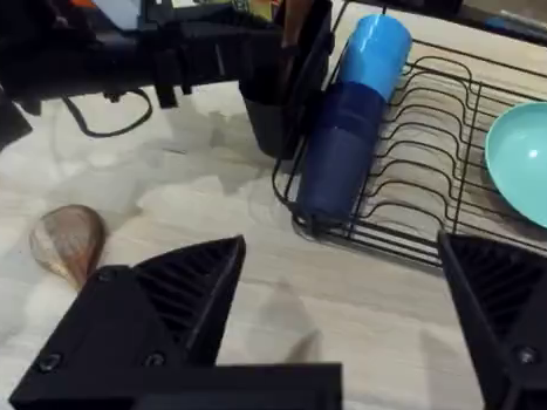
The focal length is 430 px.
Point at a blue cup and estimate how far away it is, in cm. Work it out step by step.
Location: (378, 47)
Opposite edges: (347, 42), (403, 64)
Apparent size = √((403 - 347)² + (64 - 42)²) = 60 px
Actual size ≈ 6.9 cm
Distance = focal length × actual size / apparent size = 430 × 6.9 / 60 = 49.5 cm
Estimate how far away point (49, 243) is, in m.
0.434
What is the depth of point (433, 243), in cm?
46.6
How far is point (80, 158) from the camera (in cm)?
49.6
